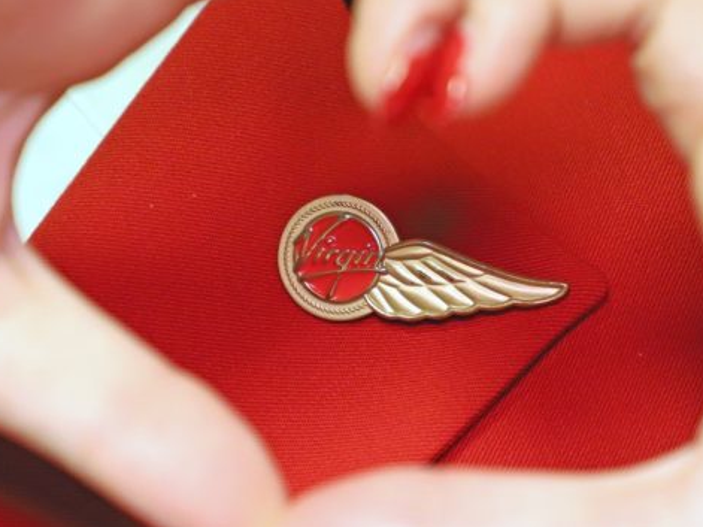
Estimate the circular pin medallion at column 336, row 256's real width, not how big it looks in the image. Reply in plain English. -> I'd estimate 0.8 inches.
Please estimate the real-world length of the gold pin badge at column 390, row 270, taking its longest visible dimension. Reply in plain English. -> It's about 1.9 inches long.
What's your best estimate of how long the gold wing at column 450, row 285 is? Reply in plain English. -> Roughly 1.2 inches.
